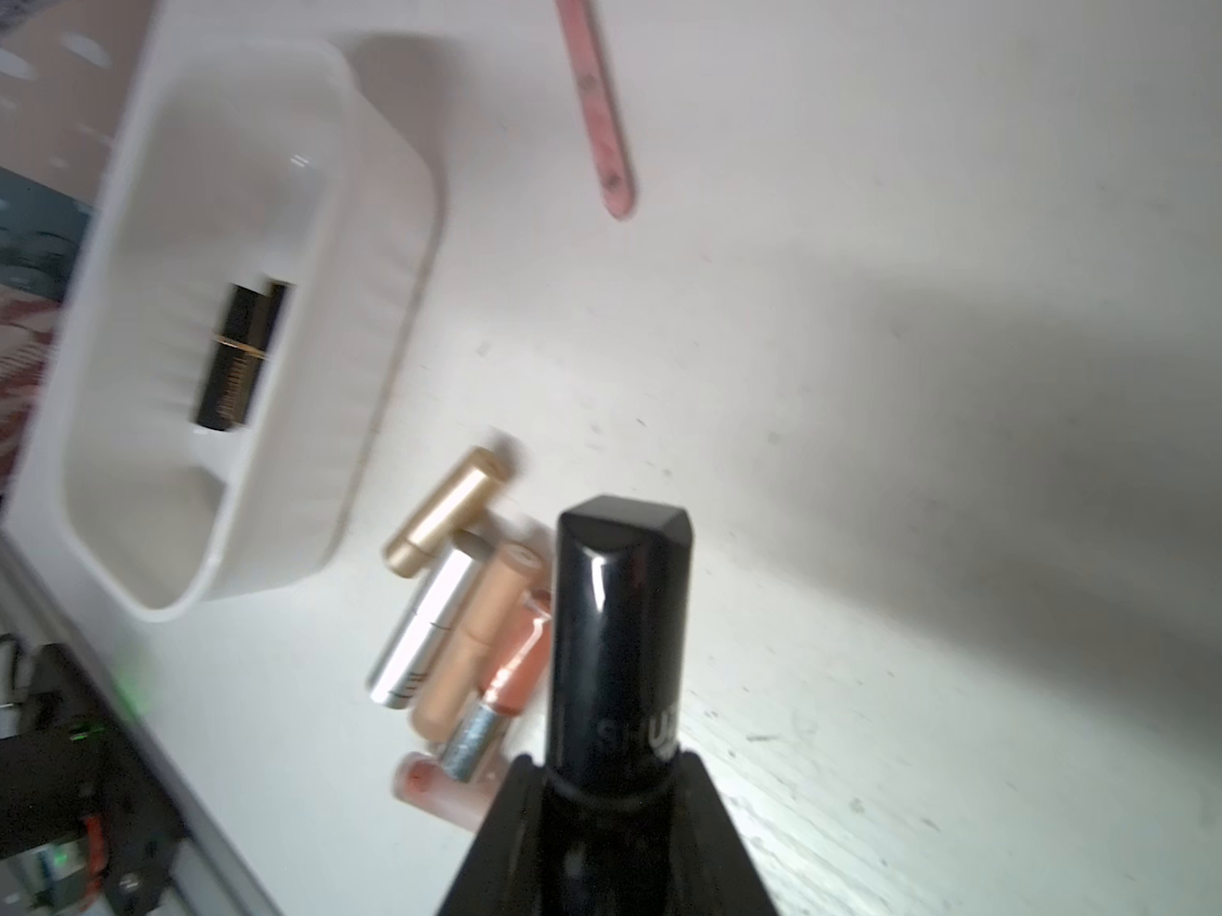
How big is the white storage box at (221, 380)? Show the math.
True span ≈ 23.4 cm
Opposite edges: (147, 619), (327, 45)
Span in the image = √((327 − 147)² + (619 − 45)²) = 602 px
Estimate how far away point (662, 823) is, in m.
0.08
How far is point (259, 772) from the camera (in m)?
0.29
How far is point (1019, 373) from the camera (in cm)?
16.1
